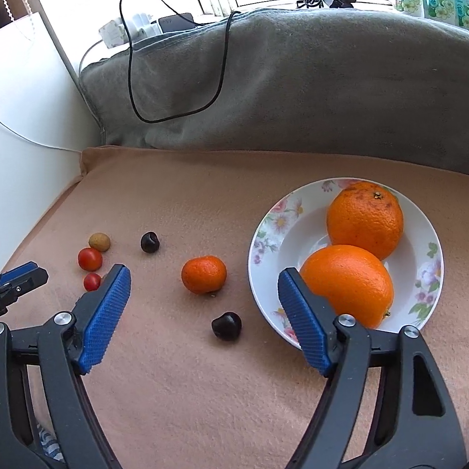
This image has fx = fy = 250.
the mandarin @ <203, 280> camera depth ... 8.2 inches
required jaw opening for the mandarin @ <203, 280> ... 1.6 inches
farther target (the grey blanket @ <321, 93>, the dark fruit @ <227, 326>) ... The grey blanket
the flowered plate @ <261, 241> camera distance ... 8.6 inches
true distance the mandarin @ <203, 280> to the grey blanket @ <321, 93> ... 8.8 inches
